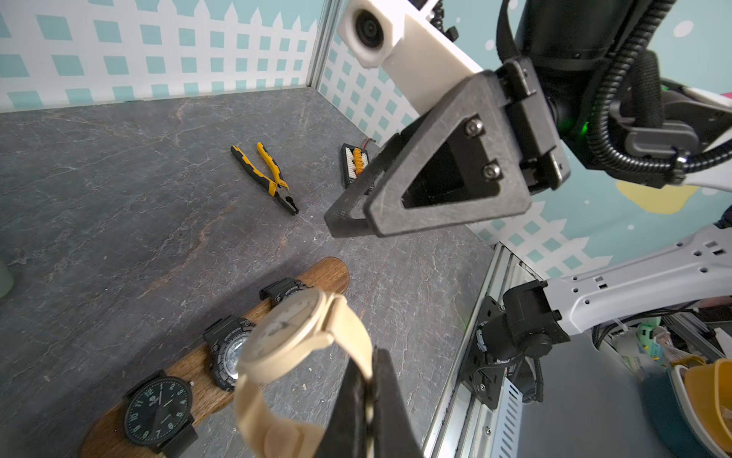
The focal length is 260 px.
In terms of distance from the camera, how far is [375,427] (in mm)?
63

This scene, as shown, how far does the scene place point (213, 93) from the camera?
61.6 centimetres

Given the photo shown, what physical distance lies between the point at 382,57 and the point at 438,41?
3.1 cm

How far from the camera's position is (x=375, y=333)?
0.39 m

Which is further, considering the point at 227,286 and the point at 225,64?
the point at 225,64

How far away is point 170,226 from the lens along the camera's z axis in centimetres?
36.0

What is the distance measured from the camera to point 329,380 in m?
0.33

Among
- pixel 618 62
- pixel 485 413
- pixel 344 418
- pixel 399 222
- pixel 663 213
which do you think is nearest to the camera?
pixel 344 418

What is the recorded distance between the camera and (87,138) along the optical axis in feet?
1.26

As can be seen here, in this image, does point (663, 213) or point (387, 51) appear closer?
point (387, 51)

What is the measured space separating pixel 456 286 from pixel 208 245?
454 mm

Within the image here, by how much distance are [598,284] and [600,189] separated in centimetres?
30.2

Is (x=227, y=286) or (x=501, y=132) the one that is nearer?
(x=501, y=132)

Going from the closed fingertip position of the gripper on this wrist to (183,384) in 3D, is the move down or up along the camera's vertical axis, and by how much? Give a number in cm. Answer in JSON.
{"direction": "down", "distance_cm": 6.8}

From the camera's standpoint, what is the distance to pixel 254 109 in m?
0.60

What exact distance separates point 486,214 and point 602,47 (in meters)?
0.12

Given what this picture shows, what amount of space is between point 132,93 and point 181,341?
47.6cm

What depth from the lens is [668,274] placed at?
29.7cm

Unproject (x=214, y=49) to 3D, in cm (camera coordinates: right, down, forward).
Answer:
(-33.6, -35.1, 55.6)

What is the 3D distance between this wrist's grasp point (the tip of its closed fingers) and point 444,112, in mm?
108

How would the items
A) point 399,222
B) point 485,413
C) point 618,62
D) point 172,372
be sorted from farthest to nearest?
1. point 485,413
2. point 172,372
3. point 618,62
4. point 399,222

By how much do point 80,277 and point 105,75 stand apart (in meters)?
0.36

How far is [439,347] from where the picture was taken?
426 millimetres

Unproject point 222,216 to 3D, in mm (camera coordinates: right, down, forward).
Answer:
(-231, -8, 402)

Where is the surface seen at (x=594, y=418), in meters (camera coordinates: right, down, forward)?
(0.414, 0.337, 0.470)

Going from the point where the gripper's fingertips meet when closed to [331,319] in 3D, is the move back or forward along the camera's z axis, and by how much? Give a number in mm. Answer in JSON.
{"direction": "back", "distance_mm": 18}

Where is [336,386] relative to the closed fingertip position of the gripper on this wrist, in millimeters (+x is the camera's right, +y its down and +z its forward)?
(-41, 146, 231)
